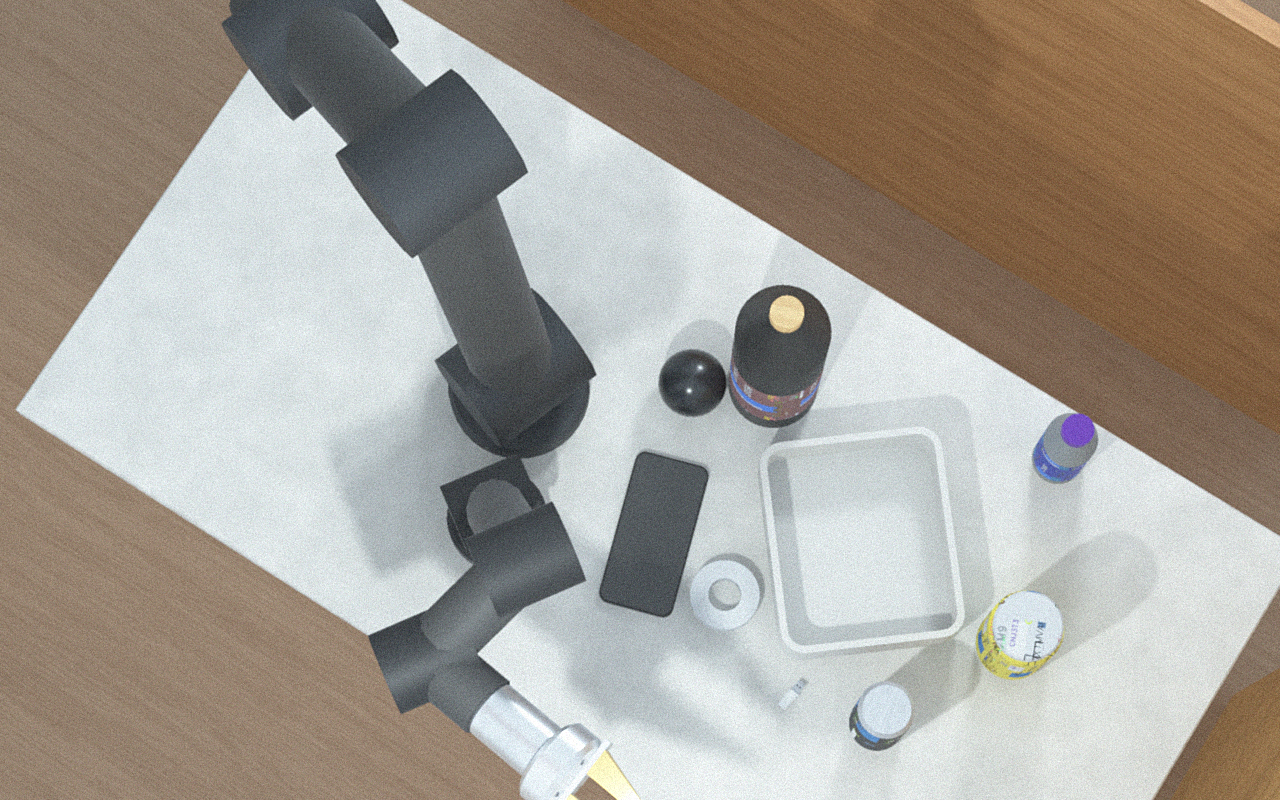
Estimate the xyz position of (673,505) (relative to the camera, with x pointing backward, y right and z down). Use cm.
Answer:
(-303.5, 3.2, 10.2)

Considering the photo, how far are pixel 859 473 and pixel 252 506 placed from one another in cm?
59.2

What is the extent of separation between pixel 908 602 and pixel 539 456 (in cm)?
38.5

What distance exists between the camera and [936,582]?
302.4 centimetres

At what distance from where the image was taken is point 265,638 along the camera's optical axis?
12.810 ft

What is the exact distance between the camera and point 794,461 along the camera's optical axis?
10.001ft

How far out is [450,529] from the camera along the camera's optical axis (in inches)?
118.30

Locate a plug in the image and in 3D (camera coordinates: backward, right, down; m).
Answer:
(791, 695), at (-2.995, 0.145, 0.283)

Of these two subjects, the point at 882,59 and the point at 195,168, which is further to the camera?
the point at 882,59

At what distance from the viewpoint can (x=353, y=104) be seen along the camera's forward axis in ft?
8.319

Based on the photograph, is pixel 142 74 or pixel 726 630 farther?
pixel 142 74

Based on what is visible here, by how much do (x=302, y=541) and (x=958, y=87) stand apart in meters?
0.943

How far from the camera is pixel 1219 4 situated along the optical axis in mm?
2867

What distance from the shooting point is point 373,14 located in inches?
105.09

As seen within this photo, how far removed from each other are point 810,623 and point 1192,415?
110.1 cm

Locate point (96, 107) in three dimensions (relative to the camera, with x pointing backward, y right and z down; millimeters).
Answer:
(-4042, -702, -378)

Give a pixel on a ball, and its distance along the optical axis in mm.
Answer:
(692, 382), 3000 mm

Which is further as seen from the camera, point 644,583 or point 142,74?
point 142,74

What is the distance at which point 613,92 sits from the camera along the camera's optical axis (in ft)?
13.271
